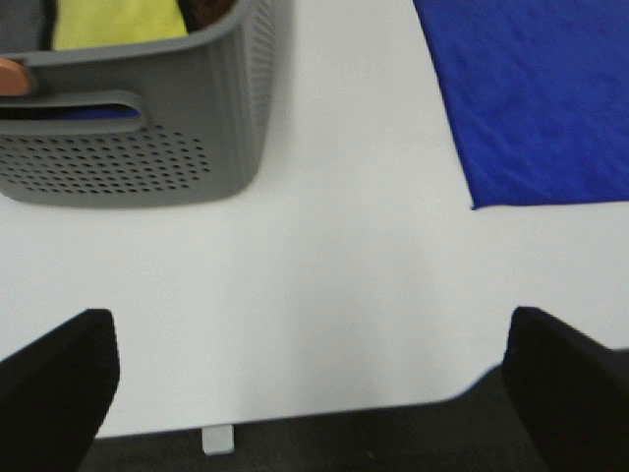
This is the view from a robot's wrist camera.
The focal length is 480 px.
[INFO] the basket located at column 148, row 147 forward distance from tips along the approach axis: 9.4 in
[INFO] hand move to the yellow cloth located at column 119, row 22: left 6.1 in / up 3.1 in / forward 13.3 in
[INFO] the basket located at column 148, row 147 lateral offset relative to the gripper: left 4.4 in
